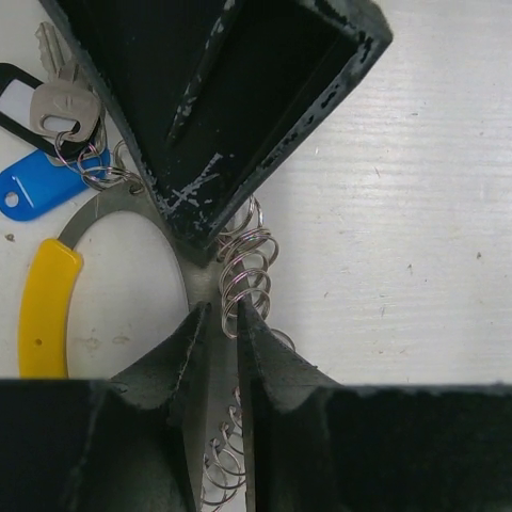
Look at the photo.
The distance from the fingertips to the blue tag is 89 millimeters.
